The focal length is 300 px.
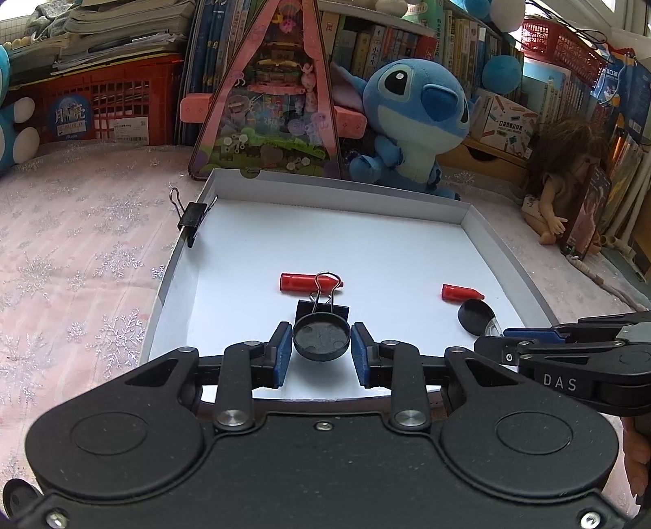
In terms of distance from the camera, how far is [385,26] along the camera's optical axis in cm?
35.3

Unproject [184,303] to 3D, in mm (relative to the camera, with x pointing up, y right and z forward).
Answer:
(-30, -89, 178)

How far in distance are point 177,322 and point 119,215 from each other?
153 mm

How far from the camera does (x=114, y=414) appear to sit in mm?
51

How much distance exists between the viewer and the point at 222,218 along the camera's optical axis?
268 mm

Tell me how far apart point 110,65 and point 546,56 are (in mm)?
772

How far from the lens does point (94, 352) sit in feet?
0.46

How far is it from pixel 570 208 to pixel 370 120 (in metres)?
0.37

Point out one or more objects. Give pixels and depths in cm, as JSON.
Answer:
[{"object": "black round cap", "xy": [321, 341], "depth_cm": 16.8}, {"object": "pink snowflake cloth", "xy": [81, 243], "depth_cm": 20.1}]

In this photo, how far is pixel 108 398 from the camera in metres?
0.06

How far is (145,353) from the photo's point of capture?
122mm

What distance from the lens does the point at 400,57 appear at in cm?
38.5

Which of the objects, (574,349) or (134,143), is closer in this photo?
(574,349)

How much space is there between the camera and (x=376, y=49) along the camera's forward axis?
0.38 metres

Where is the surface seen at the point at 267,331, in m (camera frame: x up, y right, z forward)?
(-0.047, -0.035, 0.186)

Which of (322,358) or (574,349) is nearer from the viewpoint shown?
(574,349)

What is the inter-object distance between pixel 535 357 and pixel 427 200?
0.797ft

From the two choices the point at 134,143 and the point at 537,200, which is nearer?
the point at 134,143
